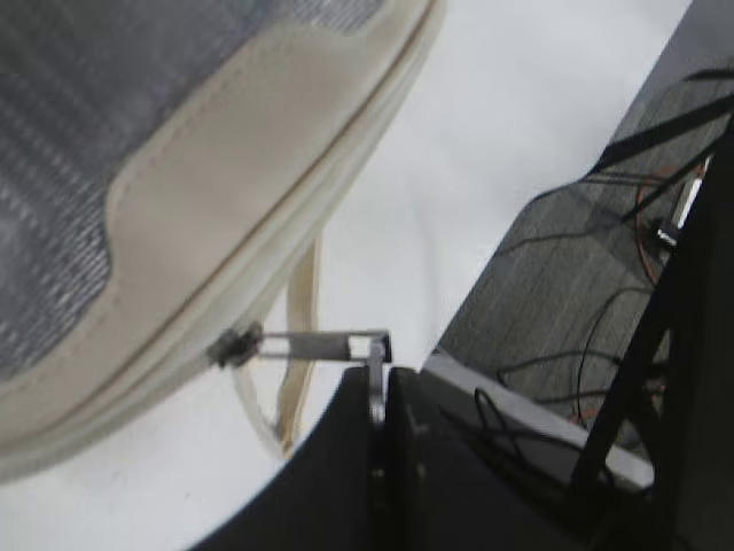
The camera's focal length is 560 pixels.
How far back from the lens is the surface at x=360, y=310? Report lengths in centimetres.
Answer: about 27.6 cm
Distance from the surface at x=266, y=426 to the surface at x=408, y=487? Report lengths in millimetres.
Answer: about 187 mm
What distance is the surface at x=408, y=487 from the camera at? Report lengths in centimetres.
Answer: about 7.6 cm
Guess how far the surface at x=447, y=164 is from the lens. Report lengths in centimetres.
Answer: about 31.0 cm
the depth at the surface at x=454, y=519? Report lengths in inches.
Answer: about 2.7 in
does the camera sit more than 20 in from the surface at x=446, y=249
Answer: no
